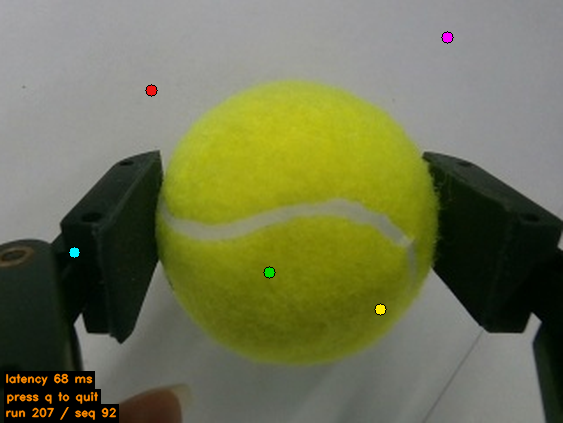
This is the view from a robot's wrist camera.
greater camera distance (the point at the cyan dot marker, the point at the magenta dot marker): point at the magenta dot marker
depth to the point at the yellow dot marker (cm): 8.6
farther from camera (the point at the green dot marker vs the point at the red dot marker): point at the red dot marker
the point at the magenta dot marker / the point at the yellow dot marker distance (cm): 14.6
